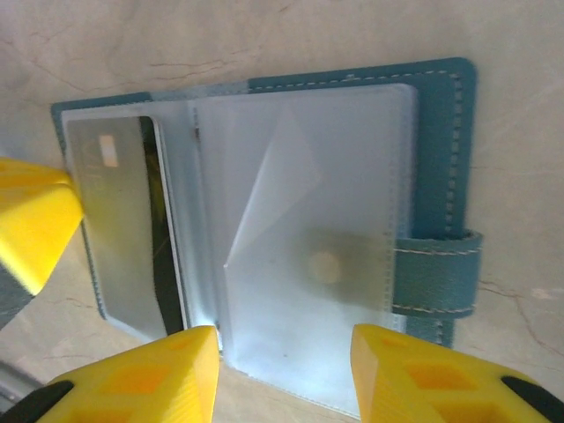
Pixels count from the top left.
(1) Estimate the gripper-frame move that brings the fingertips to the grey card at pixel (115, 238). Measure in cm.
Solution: Left: 6.6 cm / up: 0.3 cm / forward: 4.9 cm.
